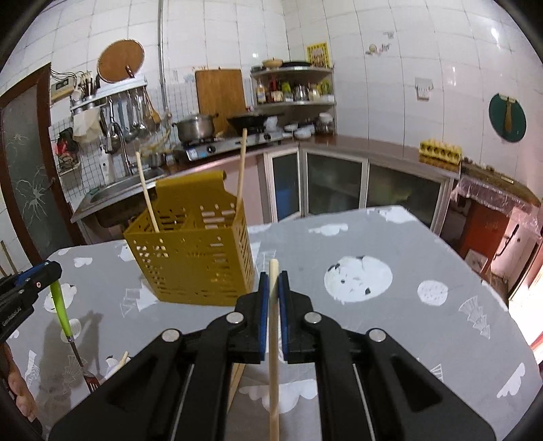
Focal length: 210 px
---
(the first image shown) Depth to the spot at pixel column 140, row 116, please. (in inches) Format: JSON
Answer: {"answer_in": 44.1}
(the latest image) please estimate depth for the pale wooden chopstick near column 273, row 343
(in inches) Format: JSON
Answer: {"answer_in": 4.0}
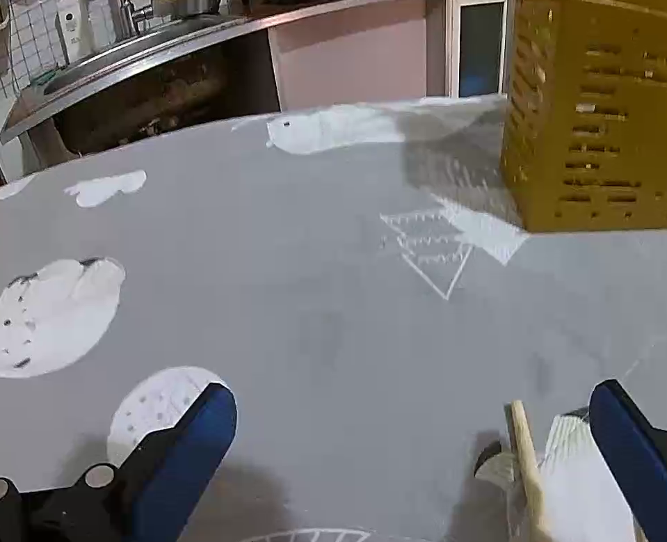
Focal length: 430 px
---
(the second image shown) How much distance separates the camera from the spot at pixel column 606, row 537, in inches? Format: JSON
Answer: {"answer_in": 4.0}
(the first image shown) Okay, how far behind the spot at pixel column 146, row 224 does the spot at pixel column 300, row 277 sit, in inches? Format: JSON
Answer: {"answer_in": 1.8}
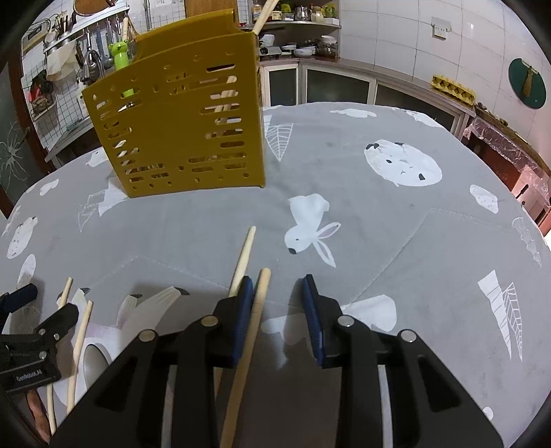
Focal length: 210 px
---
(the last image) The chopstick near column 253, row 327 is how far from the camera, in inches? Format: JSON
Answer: {"answer_in": 4.2}
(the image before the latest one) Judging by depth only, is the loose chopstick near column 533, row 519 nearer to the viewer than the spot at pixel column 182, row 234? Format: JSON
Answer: {"answer": true}
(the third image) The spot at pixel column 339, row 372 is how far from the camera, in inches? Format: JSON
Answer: {"answer_in": 3.5}
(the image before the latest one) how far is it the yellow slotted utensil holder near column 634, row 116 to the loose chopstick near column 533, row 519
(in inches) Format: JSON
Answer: {"answer_in": 7.2}
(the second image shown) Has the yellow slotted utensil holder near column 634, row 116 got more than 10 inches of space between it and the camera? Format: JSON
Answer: {"answer": false}
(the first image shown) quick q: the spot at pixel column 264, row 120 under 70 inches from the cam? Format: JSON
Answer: {"answer": true}
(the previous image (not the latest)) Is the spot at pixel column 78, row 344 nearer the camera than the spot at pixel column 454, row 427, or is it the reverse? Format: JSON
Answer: {"answer": "spot at pixel column 454, row 427"}
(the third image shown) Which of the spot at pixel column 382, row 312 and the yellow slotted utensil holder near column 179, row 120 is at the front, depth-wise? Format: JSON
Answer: {"answer": "spot at pixel column 382, row 312"}
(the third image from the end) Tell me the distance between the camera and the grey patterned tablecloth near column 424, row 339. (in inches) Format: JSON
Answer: {"answer_in": 7.0}
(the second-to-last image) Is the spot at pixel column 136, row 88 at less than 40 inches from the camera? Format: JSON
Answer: {"answer": true}
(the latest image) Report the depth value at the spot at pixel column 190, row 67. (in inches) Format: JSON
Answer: {"answer_in": 4.1}
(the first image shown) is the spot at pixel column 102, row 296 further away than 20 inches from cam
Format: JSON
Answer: {"answer": false}
